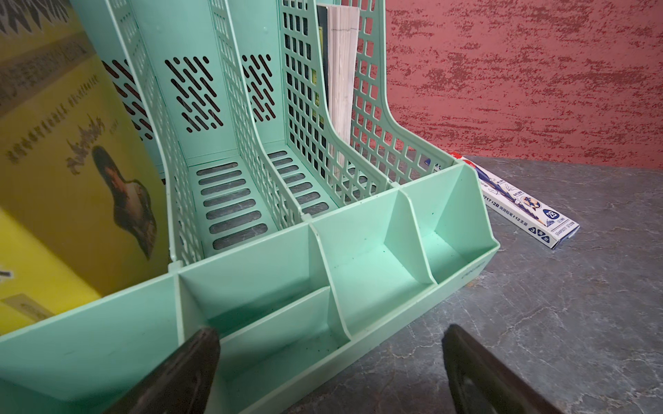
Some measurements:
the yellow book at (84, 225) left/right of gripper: left
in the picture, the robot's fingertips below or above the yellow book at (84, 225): below
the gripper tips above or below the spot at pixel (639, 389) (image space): above
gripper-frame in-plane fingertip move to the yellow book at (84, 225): 12.4cm left; 2.6cm up
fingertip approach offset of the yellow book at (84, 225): 3.8cm
